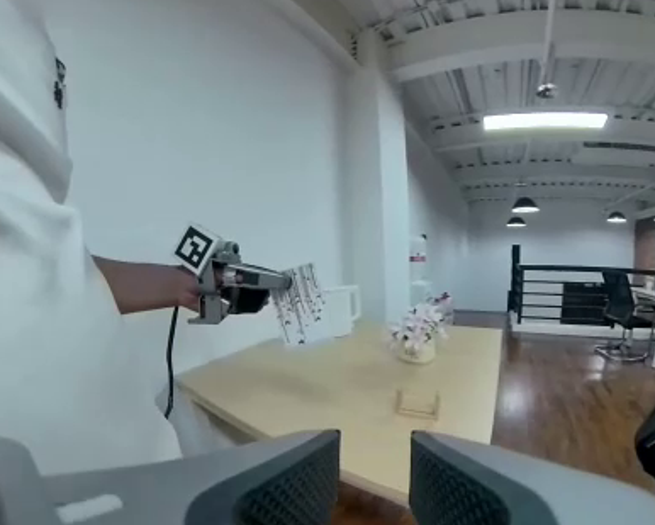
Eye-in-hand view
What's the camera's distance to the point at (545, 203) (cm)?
About 398.0 centimetres
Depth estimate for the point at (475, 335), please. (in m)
About 0.936 metres
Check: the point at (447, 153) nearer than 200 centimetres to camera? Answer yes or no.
No
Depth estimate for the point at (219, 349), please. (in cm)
About 96.5 centimetres
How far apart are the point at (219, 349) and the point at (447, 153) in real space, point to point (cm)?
About 451.9 centimetres
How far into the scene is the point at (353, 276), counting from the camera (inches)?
About 68.4 inches
